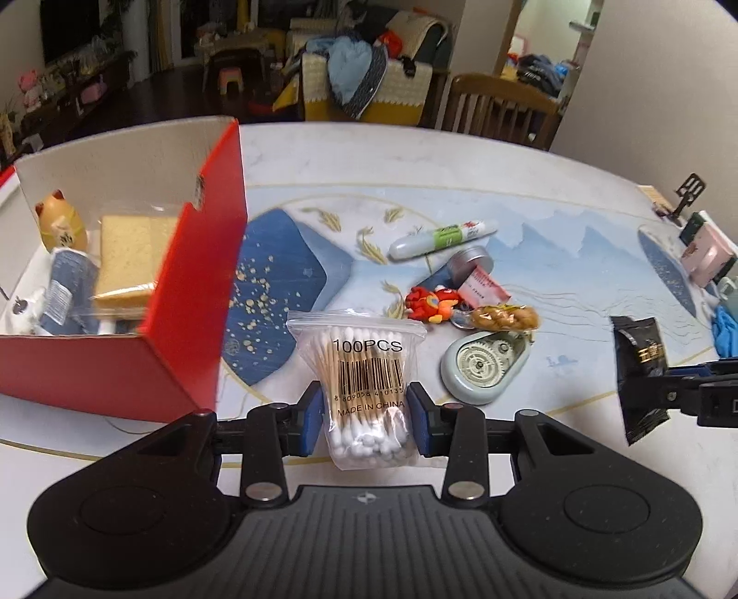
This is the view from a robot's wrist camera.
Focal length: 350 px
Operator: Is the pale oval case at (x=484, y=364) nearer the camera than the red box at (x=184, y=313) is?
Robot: no
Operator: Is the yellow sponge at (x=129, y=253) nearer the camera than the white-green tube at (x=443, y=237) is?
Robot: yes
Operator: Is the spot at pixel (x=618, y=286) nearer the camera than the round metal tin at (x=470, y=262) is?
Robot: no
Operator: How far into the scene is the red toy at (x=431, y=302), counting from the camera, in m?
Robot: approximately 0.267 m
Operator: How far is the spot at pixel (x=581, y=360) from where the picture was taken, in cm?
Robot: approximately 27.0 cm
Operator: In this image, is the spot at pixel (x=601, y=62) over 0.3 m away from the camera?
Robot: yes
